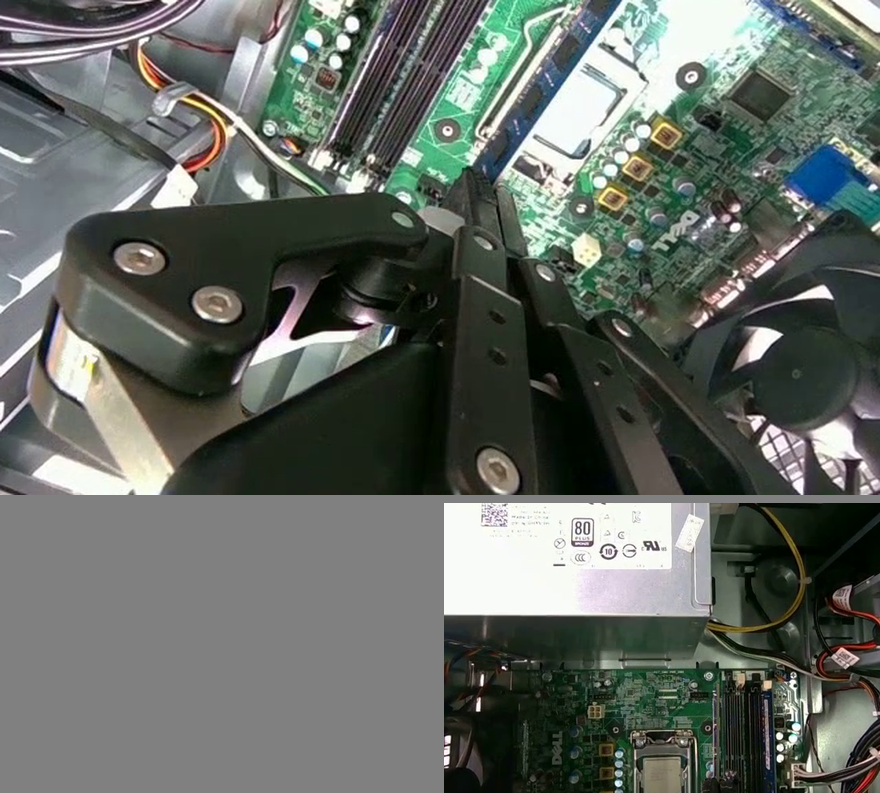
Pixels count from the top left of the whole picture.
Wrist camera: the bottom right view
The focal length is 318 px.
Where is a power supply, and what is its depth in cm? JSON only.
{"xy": [573, 543], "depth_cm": 12.5}
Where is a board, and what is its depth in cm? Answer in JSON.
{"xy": [661, 697], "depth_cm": 26.2}
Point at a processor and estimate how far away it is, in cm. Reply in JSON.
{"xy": [662, 779], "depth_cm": 25.1}
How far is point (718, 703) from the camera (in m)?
0.27
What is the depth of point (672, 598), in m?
0.13
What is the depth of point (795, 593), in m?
0.29
